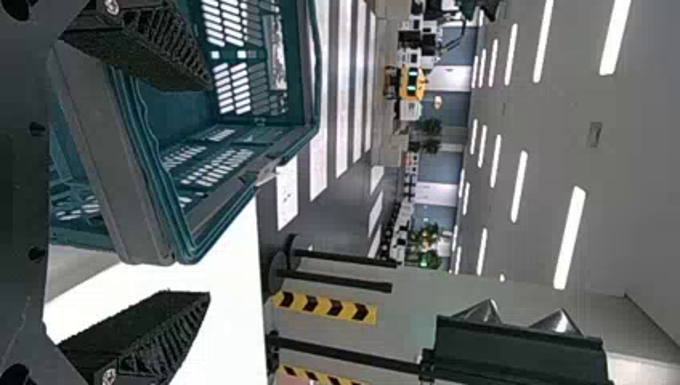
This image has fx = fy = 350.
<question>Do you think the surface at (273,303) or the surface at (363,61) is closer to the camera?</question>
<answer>the surface at (273,303)</answer>
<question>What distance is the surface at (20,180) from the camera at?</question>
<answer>4.6 inches</answer>
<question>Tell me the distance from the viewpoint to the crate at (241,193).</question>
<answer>11.5 inches</answer>
